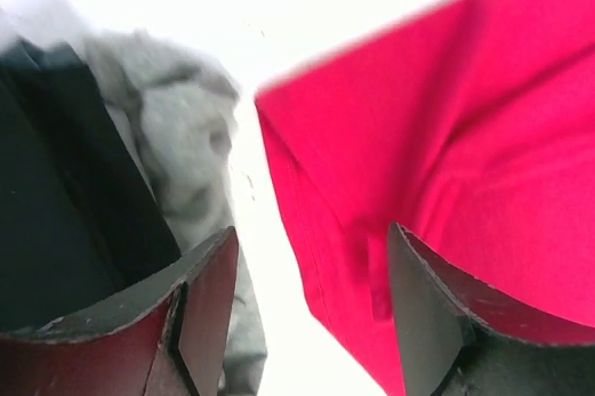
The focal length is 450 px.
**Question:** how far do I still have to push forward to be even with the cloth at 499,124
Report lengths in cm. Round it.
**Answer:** 9 centimeters

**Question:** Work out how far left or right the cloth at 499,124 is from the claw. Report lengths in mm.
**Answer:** Right by 100 millimeters

